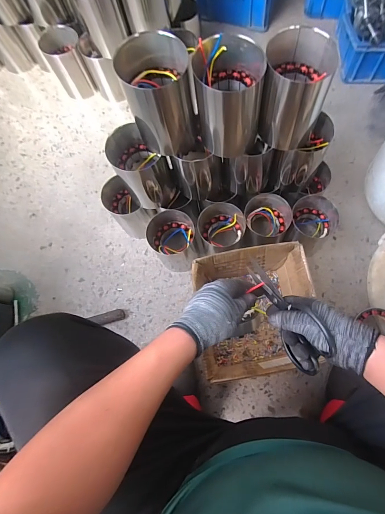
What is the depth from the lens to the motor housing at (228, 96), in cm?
57.2
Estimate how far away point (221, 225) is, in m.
0.762
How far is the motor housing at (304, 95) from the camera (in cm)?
57.3
